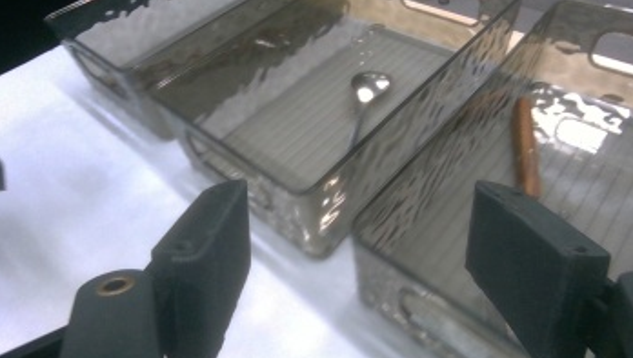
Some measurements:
extra depth of pixel 51,24 over pixel 268,188 (cm): 14.7
depth to pixel 475,231 (cm): 10.2
closer one (pixel 328,117, pixel 266,346): pixel 266,346
pixel 479,80 to pixel 195,335 depth separation (cm): 25.1
